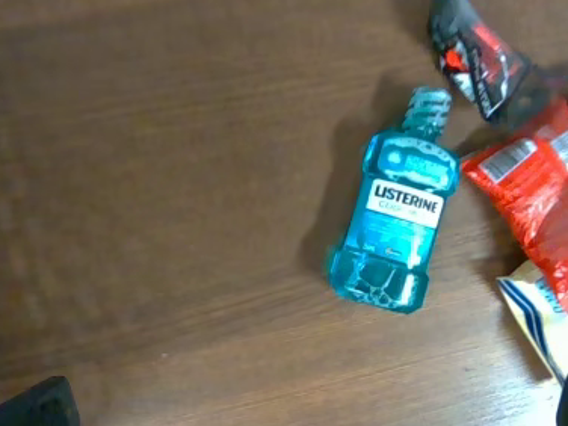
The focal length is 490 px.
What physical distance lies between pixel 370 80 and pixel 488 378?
0.277 metres

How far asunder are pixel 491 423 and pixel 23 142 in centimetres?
45.5

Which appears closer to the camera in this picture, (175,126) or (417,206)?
(417,206)

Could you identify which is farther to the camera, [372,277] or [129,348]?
[129,348]

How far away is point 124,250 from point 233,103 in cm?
14.6

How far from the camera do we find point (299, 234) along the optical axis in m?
0.406

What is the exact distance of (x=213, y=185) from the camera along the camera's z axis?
40.4cm

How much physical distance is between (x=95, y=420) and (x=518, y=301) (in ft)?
1.183

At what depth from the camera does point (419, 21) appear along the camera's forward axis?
40.8 centimetres

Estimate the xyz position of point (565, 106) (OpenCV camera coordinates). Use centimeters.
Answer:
(23.7, -9.0, 39.6)

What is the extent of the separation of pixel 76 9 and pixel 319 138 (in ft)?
0.705

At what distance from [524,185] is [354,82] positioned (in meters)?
0.161

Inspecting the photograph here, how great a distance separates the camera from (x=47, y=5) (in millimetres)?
399

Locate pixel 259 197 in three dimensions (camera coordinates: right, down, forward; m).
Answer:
(-0.019, -0.013, 0.405)

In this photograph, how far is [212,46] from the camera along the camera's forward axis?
0.403 meters

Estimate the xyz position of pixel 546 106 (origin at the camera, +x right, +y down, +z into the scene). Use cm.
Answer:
(22.3, -9.1, 40.3)

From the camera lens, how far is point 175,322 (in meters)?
0.404

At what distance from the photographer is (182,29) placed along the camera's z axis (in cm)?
40.2

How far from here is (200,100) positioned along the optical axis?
1.322 ft

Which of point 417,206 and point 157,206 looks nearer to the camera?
point 417,206

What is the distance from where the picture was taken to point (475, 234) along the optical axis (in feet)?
1.348
